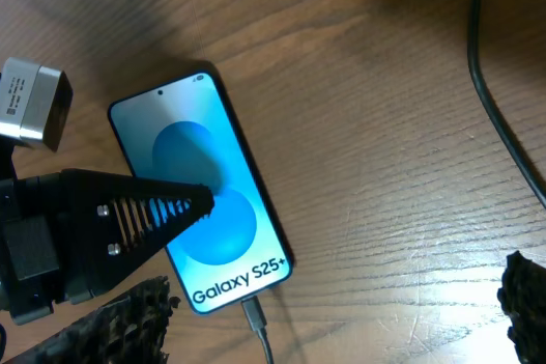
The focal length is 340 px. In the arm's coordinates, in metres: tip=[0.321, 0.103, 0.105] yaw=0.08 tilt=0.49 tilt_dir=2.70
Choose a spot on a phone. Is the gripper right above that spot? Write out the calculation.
Phone: pixel (173, 121)
Spot straight below the gripper: (405, 200)
Offset right in the picture ≈ -0.159 m
Offset up in the picture ≈ 0.044 m
Picture right, in the arm's axes = (cos(yaw), sin(yaw)) = (cos(0.08), sin(0.08)) = (0.997, 0.080)
Picture up, in the arm's axes = (-sin(yaw), cos(yaw)) = (-0.080, 0.997)
Move = offset right × picture right + offset up × picture up = -0.159 × (0.997, 0.080) + 0.044 × (-0.080, 0.997) = (-0.162, 0.031) m
Target = tip + move = (0.321, 0.103) + (-0.162, 0.031) = (0.159, 0.134) m
Length of the move = √((-0.162)² + 0.031²) = 0.165 m
Lined up (within 0.02 m)? 0.165 ≥ 0.02, so no
